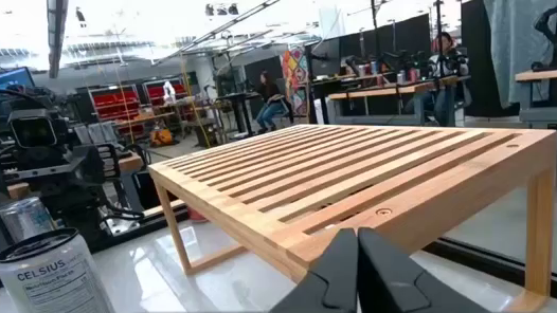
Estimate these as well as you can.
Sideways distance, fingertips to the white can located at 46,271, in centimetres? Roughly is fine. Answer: left by 22 cm
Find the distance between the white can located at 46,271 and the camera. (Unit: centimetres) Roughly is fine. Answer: approximately 26 cm
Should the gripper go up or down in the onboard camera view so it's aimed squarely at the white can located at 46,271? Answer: down
